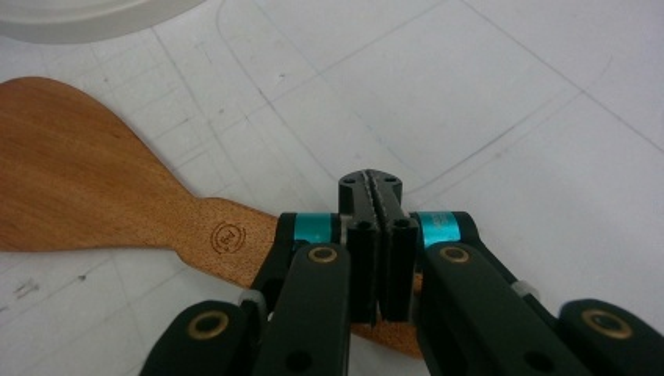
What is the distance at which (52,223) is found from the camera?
12.3cm

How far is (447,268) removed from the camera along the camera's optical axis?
0.206 feet

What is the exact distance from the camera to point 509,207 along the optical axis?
4.50 inches

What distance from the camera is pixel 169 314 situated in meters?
0.11

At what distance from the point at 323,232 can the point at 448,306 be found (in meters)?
0.03

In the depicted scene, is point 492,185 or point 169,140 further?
point 169,140

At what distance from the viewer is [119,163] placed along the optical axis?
0.428ft

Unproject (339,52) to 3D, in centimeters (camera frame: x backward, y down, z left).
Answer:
(-15.1, -6.0, -0.3)

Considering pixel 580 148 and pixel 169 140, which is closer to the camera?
pixel 580 148

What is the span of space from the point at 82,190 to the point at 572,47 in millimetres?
202

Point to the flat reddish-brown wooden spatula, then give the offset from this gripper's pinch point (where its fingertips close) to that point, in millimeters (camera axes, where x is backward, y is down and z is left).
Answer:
(86, 180), offset (-17, -9, 102)

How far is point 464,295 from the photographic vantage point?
5.6 cm

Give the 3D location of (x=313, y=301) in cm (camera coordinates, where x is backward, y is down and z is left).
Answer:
(-5.3, 1.8, 0.3)

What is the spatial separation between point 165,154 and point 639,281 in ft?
0.56

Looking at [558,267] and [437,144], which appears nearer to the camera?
[558,267]

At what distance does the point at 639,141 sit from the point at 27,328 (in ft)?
0.73

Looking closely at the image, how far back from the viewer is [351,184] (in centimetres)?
9.1

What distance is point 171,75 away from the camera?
0.16 meters
